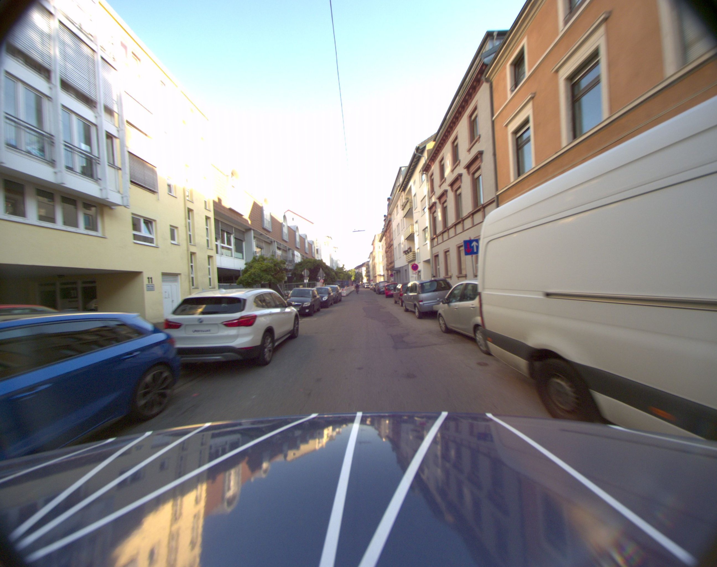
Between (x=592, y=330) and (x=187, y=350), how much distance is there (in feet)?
18.0

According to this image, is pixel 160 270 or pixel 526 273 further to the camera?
pixel 160 270

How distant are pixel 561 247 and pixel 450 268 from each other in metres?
15.6

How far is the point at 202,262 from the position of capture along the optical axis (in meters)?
17.1

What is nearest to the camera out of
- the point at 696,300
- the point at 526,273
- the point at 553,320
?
the point at 696,300

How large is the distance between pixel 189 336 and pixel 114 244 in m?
10.6

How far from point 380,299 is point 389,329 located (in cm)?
1526

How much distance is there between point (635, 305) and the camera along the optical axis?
1742 millimetres

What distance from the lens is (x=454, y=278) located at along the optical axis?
53.9 ft

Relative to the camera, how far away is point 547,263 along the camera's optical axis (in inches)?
98.2

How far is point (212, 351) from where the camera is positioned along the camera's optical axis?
4407 millimetres

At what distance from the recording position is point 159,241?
1348cm

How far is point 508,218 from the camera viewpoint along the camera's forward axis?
3228 millimetres

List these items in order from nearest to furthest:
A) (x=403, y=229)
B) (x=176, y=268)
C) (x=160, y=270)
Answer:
(x=160, y=270), (x=176, y=268), (x=403, y=229)

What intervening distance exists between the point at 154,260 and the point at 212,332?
476 inches

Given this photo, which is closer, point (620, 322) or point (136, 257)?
point (620, 322)

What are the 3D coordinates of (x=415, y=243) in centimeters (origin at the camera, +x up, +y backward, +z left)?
(525, -3105, -680)

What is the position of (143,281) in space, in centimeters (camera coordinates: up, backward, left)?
(22, -1236, 1062)

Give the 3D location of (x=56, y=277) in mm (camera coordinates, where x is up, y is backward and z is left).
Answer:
(394, -11728, 14119)

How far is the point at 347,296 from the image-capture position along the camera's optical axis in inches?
1338

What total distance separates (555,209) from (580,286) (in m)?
0.80

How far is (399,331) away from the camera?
8768mm
